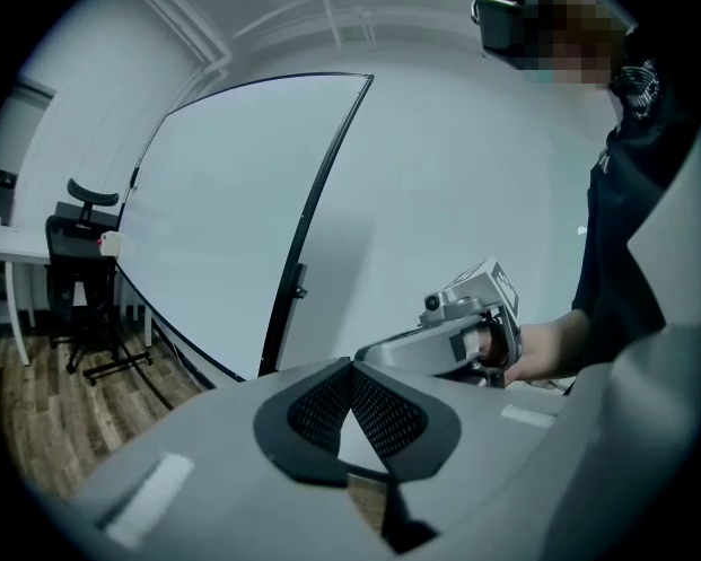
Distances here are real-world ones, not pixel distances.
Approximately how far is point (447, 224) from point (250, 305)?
83.8cm

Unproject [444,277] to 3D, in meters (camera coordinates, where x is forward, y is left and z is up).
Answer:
(0.722, -0.427, 0.015)

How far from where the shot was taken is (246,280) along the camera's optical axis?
375 mm

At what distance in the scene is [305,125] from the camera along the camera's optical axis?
36.5 centimetres

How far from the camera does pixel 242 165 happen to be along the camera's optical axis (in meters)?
0.384

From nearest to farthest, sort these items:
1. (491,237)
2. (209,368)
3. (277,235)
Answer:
(277,235), (491,237), (209,368)

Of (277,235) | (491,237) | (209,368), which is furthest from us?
(209,368)

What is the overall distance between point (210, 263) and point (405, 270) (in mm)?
733

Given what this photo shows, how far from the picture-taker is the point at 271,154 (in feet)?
1.229

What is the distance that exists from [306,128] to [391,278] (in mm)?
649

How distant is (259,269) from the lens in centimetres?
36.9

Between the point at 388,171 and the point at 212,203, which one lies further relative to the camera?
the point at 388,171

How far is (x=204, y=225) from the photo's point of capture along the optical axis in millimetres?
393

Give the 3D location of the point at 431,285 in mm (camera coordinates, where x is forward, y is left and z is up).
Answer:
(733, -369, -21)

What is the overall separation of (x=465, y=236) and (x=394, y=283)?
1.340 ft

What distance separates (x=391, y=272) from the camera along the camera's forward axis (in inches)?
30.24

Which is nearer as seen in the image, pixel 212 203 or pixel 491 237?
pixel 212 203

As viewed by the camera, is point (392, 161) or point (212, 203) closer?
point (212, 203)

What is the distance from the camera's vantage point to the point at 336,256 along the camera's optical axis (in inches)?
32.16

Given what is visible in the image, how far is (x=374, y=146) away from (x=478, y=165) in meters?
0.563

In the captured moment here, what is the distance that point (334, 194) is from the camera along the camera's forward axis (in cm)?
82.1

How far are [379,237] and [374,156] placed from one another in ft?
1.502

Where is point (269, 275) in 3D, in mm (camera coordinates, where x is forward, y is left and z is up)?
(364, 184, 10)
